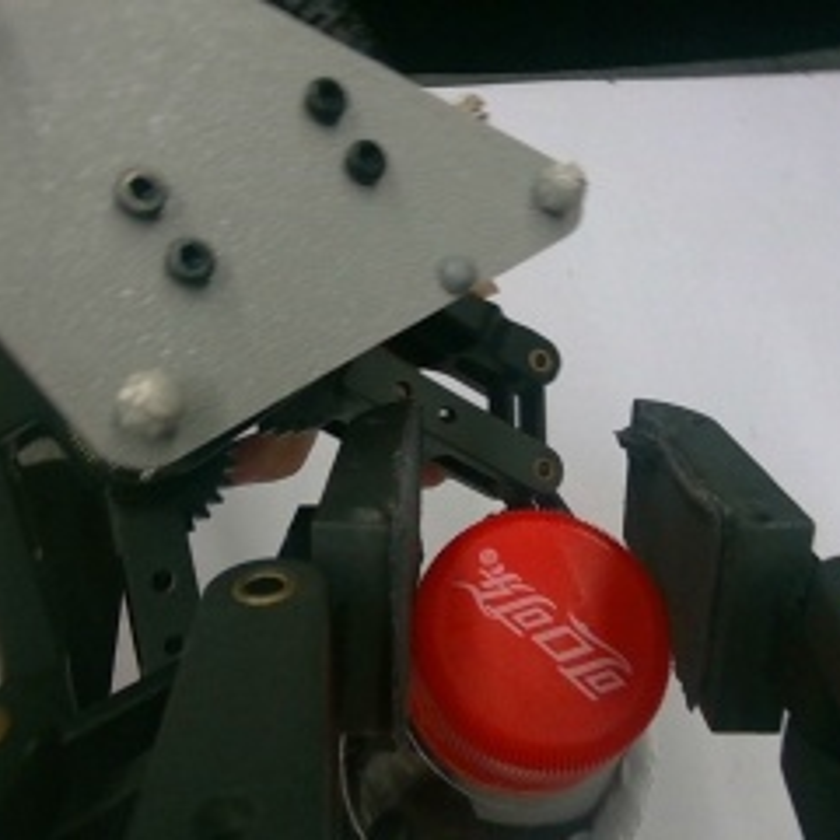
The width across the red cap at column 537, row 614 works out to 3 cm.
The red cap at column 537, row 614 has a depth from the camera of 8 cm.
